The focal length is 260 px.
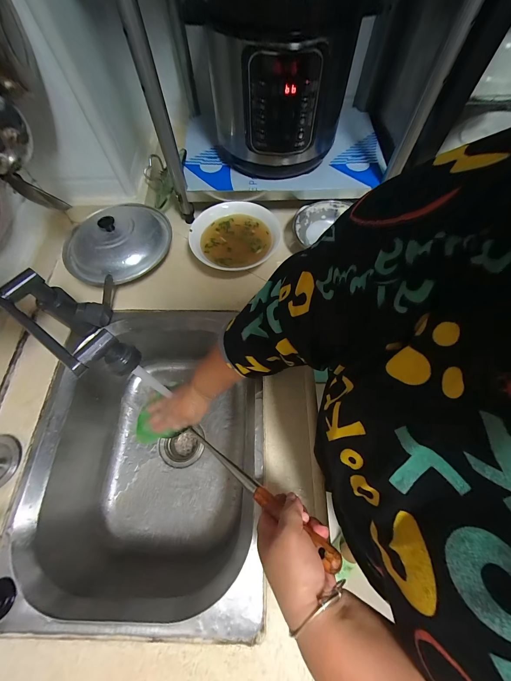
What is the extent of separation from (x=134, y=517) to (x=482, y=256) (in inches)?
28.28

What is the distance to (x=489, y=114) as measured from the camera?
24.67 inches

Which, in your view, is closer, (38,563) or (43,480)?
(38,563)

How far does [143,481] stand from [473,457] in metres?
0.64

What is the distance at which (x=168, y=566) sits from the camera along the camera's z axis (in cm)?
48.9

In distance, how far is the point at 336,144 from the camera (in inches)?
24.09

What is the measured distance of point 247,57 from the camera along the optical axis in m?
0.41

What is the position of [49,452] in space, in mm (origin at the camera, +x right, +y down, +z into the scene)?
(-366, 199, 456)

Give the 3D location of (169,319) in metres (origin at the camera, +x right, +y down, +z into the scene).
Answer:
(-0.186, -0.045, 0.555)

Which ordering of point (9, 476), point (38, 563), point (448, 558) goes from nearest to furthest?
point (448, 558)
point (38, 563)
point (9, 476)

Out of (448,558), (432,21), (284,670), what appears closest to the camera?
(448,558)

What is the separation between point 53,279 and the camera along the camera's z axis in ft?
1.97

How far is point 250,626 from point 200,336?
0.47m

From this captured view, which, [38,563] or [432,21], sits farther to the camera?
[432,21]

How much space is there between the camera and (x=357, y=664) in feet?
0.64

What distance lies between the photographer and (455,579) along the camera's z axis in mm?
153

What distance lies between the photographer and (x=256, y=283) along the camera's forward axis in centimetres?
56.7

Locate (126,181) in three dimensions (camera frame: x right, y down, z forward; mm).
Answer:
(-306, -377, 609)

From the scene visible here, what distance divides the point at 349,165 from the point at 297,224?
0.676ft

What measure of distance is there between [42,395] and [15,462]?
115 millimetres

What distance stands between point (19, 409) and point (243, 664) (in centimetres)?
52.6

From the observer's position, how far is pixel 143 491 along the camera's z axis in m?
0.59

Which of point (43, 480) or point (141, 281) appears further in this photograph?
point (141, 281)
